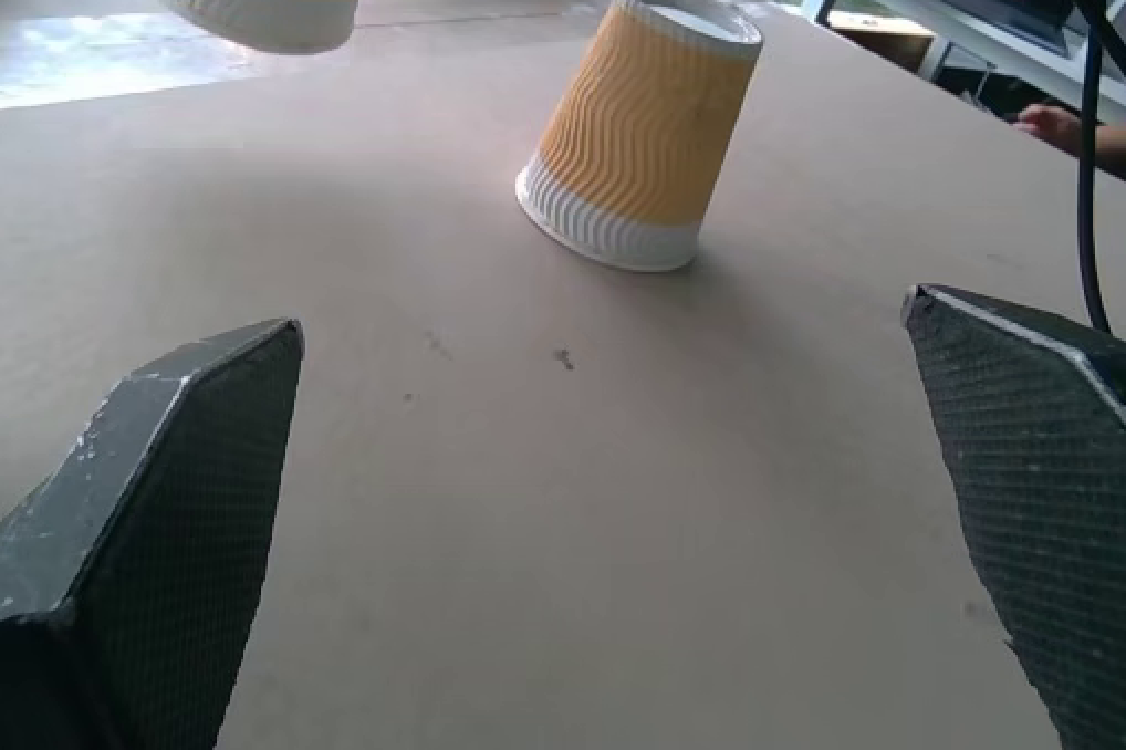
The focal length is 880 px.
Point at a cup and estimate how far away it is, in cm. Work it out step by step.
Pixel: (618, 180)
Edge pixels: (564, 95), (721, 156)
Span in pixels = sqrt((721 - 564)^2 + (156 - 95)^2) = 168 px
Real span: about 5.8 cm
Depth = focal length * real span / span in pixels = 880 * 5.8 / 168 = 30.4 cm
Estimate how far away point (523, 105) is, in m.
0.396
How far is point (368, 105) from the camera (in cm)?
34.7
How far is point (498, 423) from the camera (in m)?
0.224
